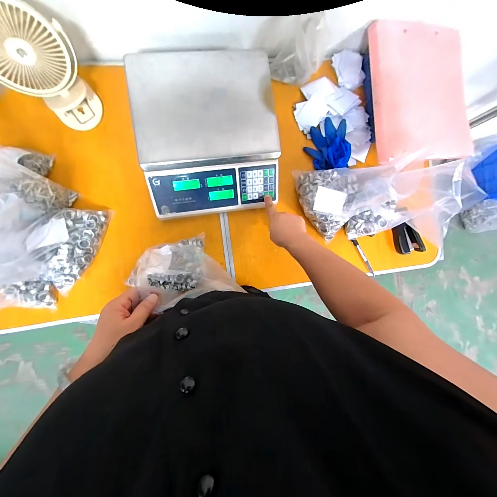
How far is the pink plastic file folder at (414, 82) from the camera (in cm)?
49.4
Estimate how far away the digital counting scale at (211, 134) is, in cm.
46.7
